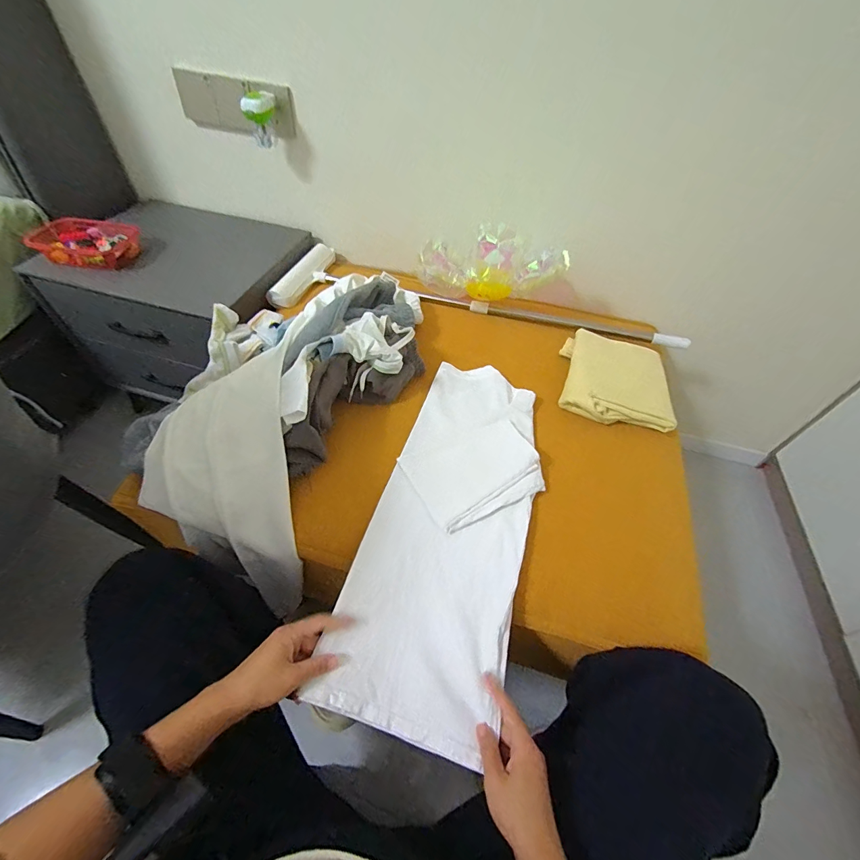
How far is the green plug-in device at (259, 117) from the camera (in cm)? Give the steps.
Edge pixels: (262, 91), (260, 146)
Physical size ~ 11.2 cm
Size in the image = sqrt((262 - 260)**2 + (146 - 91)**2) = 55 px
Focal length ~ 390 px
Depth = focal length * physical size / size in the image = 390 * 11.2 / 55 = 79.4 cm
